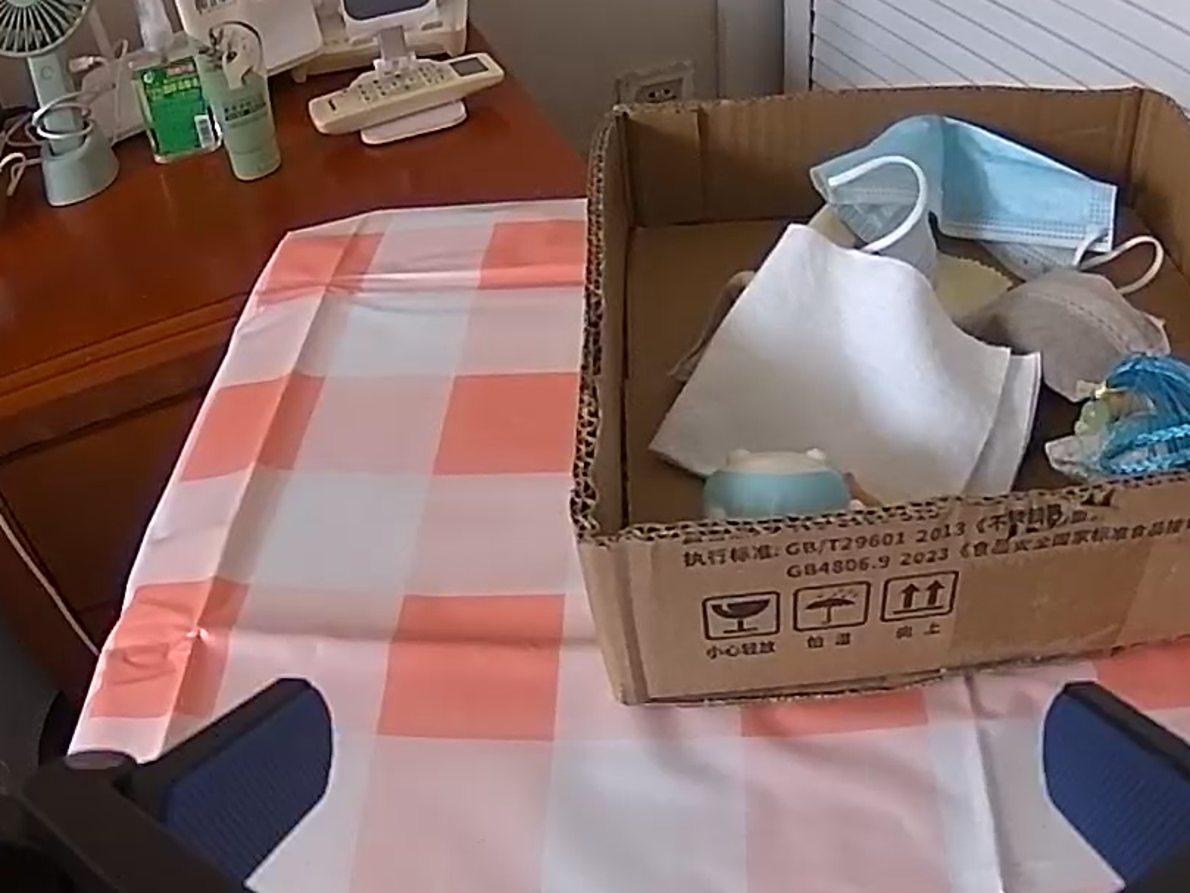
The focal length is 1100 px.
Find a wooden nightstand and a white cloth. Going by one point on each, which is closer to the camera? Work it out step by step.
Wooden nightstand: pixel (83, 328), depth ≈ 57.6 cm
White cloth: pixel (834, 355), depth ≈ 36.7 cm
Comparison: 36.7 < 57.6
Answer: white cloth
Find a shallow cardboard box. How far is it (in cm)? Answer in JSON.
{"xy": [859, 600], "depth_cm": 28.8}
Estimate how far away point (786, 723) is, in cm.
31.4
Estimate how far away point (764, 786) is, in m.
0.300
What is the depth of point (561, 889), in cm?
27.9
